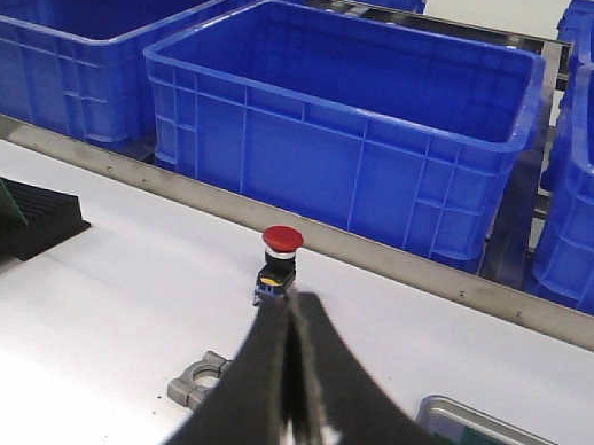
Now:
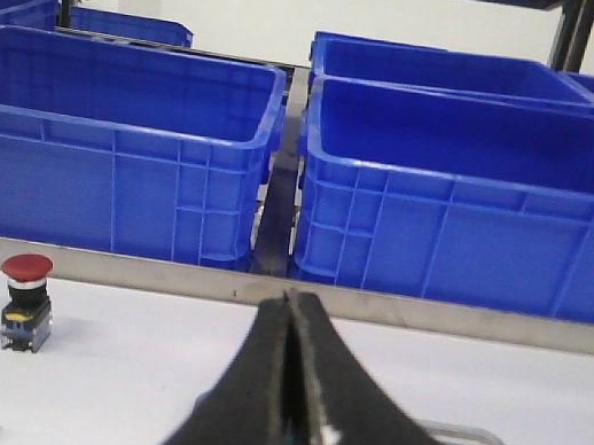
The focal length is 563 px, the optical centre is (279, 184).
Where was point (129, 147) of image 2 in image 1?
[378, 135]
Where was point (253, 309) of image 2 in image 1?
[480, 312]
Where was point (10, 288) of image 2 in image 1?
[267, 254]
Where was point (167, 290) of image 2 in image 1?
[394, 275]
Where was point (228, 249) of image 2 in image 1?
[462, 248]
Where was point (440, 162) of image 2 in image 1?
out of view
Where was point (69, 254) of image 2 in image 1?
[309, 225]
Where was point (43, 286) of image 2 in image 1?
[293, 258]
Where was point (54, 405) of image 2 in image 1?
hidden
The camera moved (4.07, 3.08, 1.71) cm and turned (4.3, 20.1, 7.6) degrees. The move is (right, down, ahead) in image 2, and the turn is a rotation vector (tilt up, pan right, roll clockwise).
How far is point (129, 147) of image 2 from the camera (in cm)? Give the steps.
Same point in image 1: (378, 135)
Lens distortion: small
Without the rotation = (378, 135) rotated by (-4.3, -20.1, -7.6) degrees = (174, 178)
Parallax in x = 174 − 129 = 45 px
Pixels from centre = 174 − 279 = -105 px
Depth = (focal length × move right − pixels from centre × move ahead) / parallax = (563 × 4.07 − (-105) × 1.71) / 45 = (2291.41 − (-179.55)) / 45 = 2470.96 / 45 = 54.9 cm
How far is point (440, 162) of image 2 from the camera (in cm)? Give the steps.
Same point in image 1: out of view, so can't triangulate
Depth by eye ≈ 85.9 cm
